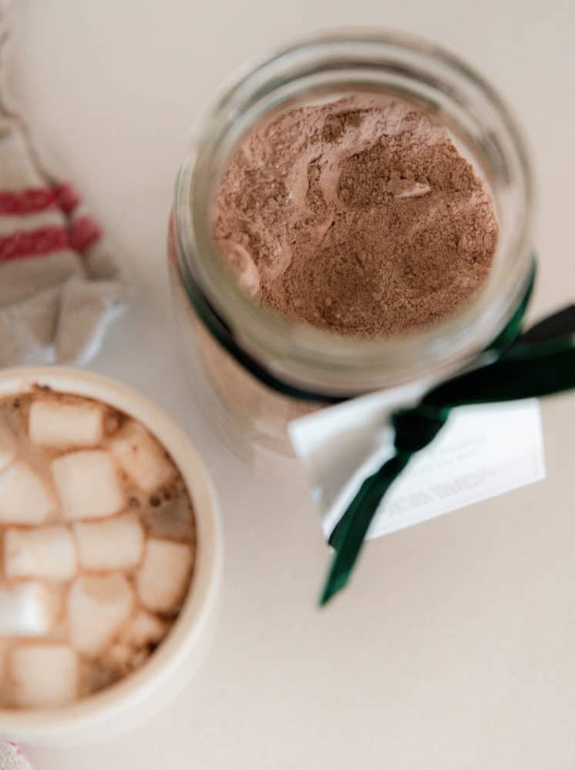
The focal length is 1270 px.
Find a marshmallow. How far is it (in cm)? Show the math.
Position in the image: (98, 610)
Opposite edges: (79, 651), (114, 573)
Apparent size = √((114 − 79)² + (651 − 573)²) = 85 px
Physical size ≈ 2.2 cm
Distance = focal length × physical size / apparent size = 1270 × 2.2 / 85 = 32.9 cm
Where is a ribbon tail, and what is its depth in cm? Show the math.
Position in the image: (358, 524)
Opposite edges: (320, 604), (395, 455)
Apparent size = √((395 − 320)² + (604 − 455)²) = 167 px
Physical size ≈ 4.3 cm
Distance = focal length × physical size / apparent size = 1270 × 4.3 / 167 = 32.7 cm
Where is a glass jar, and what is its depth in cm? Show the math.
Position in the image: (307, 358)
Opposite edges: (224, 438), (443, 53)
Apparent size = √((443 − 224)² + (438 − 53)²) = 443 px
Physical size ≈ 10.7 cm
Distance = focal length × physical size / apparent size = 1270 × 10.7 / 443 = 30.7 cm
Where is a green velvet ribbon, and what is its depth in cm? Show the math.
Position in the image: (428, 418)
Opposite edges: (265, 384), (573, 356)
Apparent size = √((573 − 265)² + (384 − 356)²) = 309 px
Physical size ≈ 7.4 cm
Distance = focal length × physical size / apparent size = 1270 × 7.4 / 309 = 30.4 cm
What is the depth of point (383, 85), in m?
0.324
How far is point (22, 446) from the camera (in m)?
0.337
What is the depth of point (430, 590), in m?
0.380
